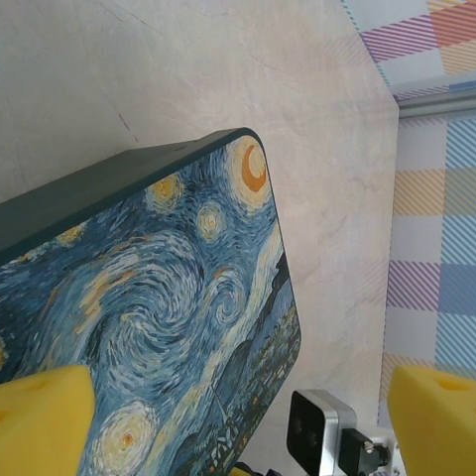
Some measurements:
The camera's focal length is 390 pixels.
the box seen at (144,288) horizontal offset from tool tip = 0.029 m to the left
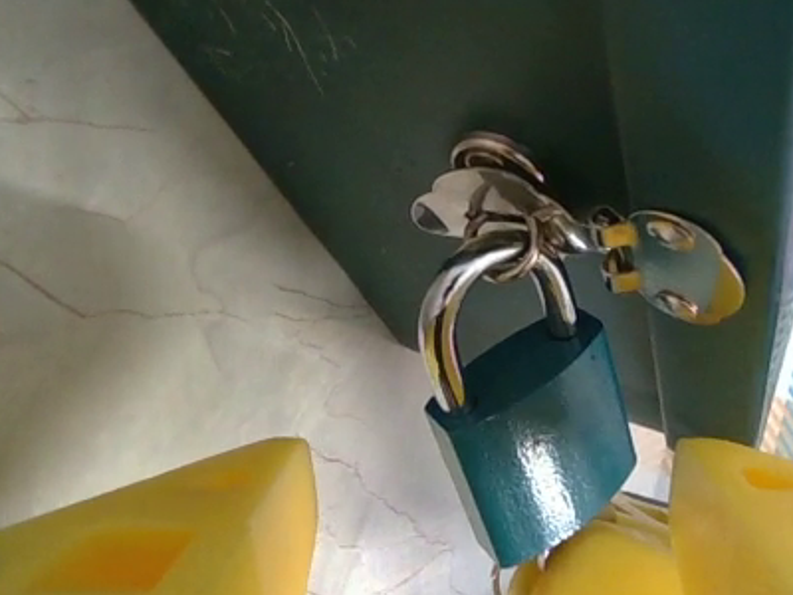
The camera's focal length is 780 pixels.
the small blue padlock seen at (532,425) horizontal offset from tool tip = 0.005 m to the right
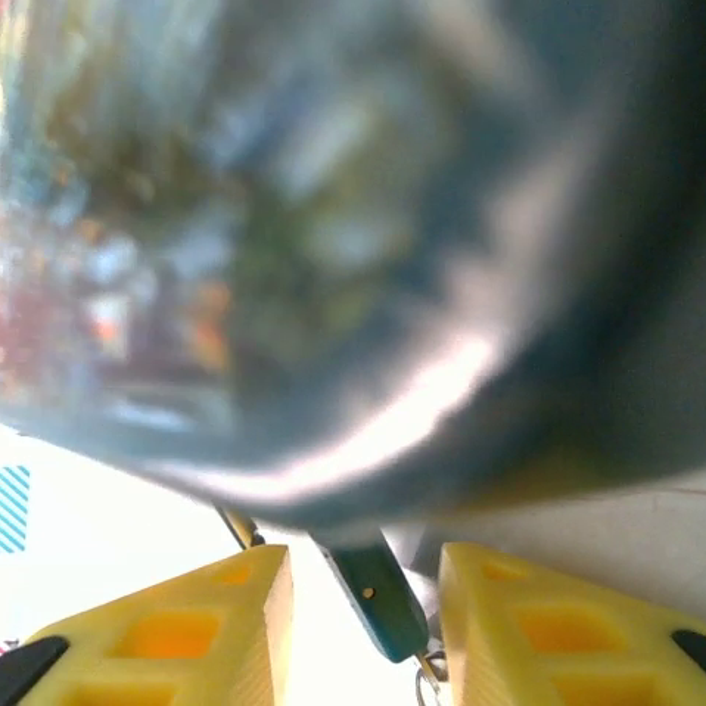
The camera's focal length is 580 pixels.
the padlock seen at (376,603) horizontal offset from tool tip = 0.002 m to the right
